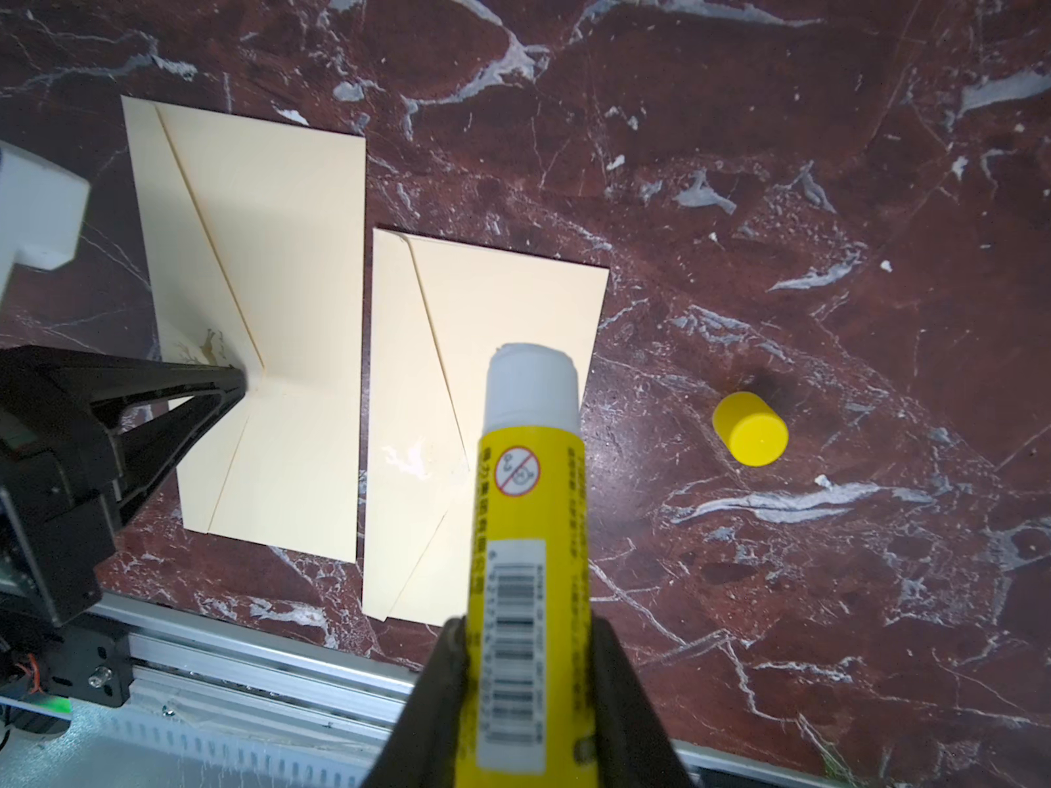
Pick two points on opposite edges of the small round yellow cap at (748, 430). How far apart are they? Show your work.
Physical size ≈ 2.5 cm
Edge pixels: (729, 450), (771, 408)
Apparent size = √((771 − 729)² + (450 − 408)²) = 59 px
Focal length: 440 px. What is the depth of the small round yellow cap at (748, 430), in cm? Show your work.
Distance from the camera = focal length × physical size ÷ apparent size = 440 × 2.5 ÷ 59 = 18.6 cm
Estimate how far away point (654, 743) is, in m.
0.061
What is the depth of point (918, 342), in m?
0.202
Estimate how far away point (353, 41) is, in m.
0.183
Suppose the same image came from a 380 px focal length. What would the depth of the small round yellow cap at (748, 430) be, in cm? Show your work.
Distance from the camera = focal length × physical size ÷ apparent size = 380 × 2.5 ÷ 59 = 16.1 cm
